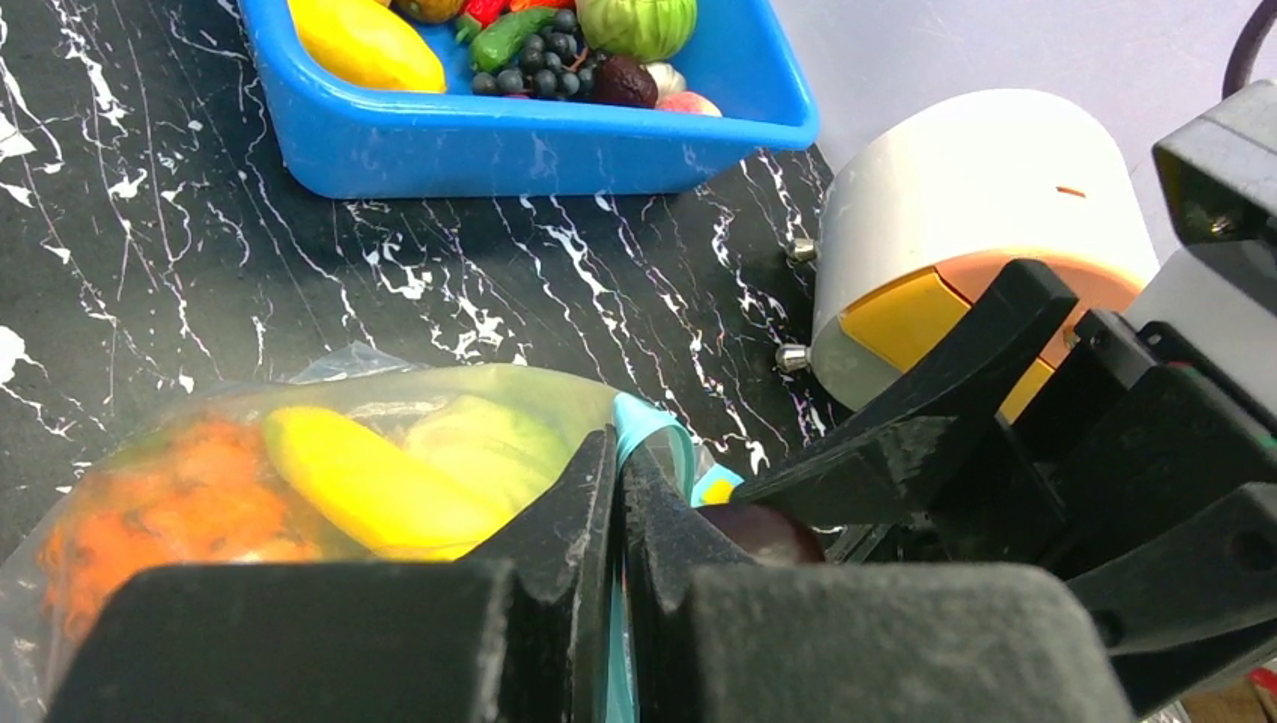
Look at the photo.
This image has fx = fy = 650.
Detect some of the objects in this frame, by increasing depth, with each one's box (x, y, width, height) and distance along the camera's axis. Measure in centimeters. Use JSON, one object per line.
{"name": "yellow banana", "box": [262, 407, 252, 153], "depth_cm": 22.8}
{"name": "blue plastic bin", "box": [239, 0, 580, 199], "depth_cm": 32.9}
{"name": "yellow banana", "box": [289, 0, 158, 93], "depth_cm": 38.2}
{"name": "white orange toaster", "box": [777, 89, 381, 330], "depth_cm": 44.7}
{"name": "green cucumber", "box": [470, 8, 87, 64], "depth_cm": 47.0}
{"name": "dark brown avocado", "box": [592, 56, 66, 52], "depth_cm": 49.4}
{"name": "pink peach", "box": [657, 92, 66, 25], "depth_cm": 52.0}

